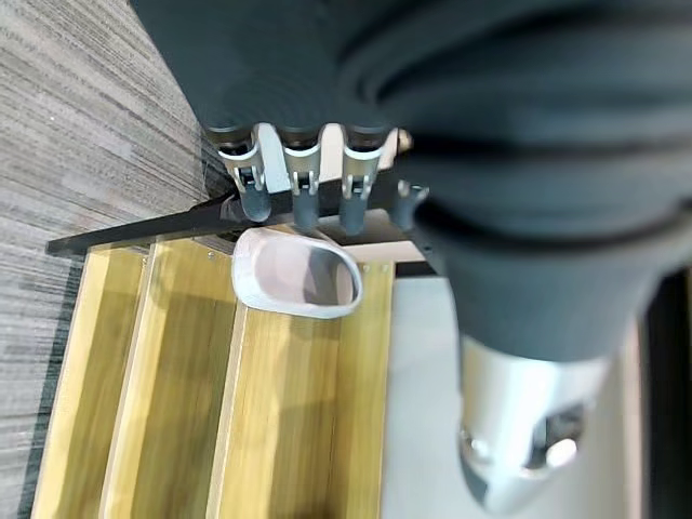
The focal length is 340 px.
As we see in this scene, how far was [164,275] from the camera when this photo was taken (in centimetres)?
42.8

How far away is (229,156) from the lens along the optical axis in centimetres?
12.0

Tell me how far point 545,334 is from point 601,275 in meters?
0.019

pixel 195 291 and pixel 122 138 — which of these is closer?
pixel 195 291

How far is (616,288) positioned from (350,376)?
44.5cm

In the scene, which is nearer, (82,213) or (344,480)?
(344,480)

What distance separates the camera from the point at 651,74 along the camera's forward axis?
4.1cm

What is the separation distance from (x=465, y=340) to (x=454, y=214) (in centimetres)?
4.0

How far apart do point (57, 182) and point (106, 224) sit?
9.4cm

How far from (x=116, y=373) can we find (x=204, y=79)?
2.005 feet

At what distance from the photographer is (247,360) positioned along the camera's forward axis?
1.063 feet

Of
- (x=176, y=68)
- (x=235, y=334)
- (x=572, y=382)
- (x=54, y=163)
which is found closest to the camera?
(x=176, y=68)

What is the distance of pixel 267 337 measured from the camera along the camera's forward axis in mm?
346

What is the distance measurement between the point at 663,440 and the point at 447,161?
0.391m

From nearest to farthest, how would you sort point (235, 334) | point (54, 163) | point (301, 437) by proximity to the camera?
point (235, 334)
point (301, 437)
point (54, 163)

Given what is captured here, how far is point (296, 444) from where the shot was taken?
39.0cm

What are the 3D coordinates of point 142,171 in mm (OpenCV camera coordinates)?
(-415, -214, 658)

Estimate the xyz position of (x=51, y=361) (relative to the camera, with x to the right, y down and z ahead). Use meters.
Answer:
(-0.491, 0.132, 0.540)

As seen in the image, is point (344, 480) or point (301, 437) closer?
point (301, 437)

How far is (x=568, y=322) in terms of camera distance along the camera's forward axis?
73 millimetres

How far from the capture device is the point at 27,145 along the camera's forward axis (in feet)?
1.680

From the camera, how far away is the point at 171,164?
27.89 inches

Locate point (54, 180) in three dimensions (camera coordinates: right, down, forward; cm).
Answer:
(-48.9, -16.4, 54.3)
